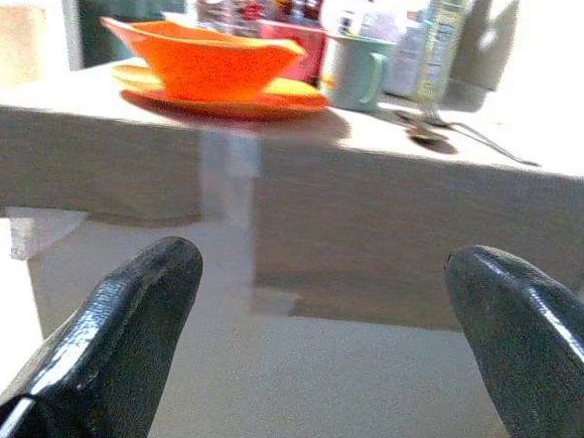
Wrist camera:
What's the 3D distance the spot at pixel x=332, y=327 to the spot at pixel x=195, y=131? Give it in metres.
Roughly 0.235 metres.
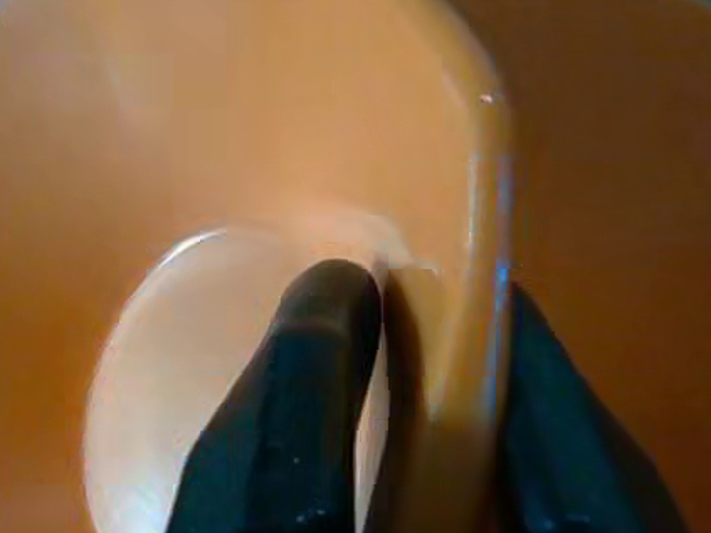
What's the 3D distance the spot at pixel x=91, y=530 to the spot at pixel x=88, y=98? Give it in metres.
Roughly 0.106 metres.
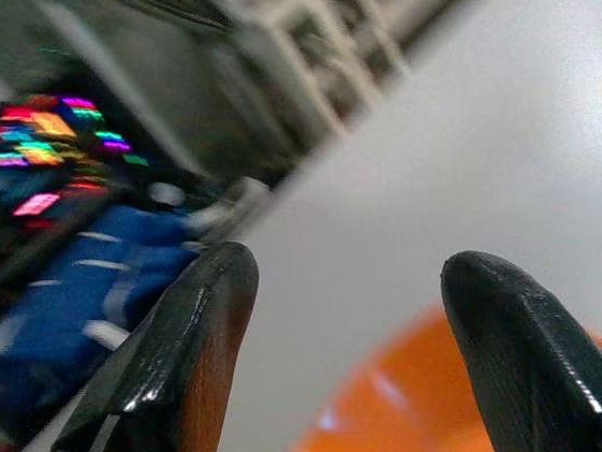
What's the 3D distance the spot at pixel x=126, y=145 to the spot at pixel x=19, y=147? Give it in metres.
Roughly 0.216 metres.
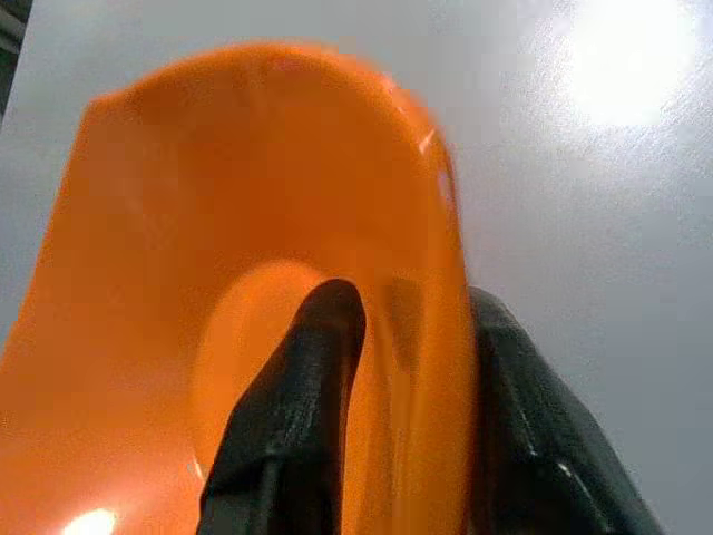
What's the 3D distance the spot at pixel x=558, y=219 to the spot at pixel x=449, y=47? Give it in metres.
Roughly 0.059 metres.
